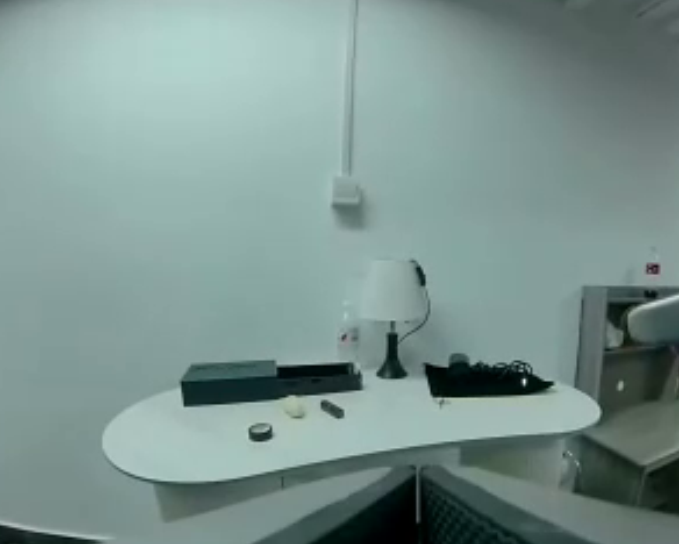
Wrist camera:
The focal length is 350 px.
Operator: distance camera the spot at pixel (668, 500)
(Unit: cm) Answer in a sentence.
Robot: The distance from the camera to the spot at pixel (668, 500) is 106.7 cm.
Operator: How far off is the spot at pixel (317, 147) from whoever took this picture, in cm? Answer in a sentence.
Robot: The spot at pixel (317, 147) has a depth from the camera of 113.0 cm.
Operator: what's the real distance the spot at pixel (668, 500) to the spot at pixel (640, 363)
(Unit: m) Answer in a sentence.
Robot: The spot at pixel (668, 500) and the spot at pixel (640, 363) sit about 0.772 m from each other.
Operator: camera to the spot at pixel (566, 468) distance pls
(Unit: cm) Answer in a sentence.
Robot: In this image, the depth of the spot at pixel (566, 468) is roughly 117.5 cm.
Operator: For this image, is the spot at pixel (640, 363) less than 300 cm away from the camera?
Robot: yep
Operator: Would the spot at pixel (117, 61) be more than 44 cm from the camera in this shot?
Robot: yep
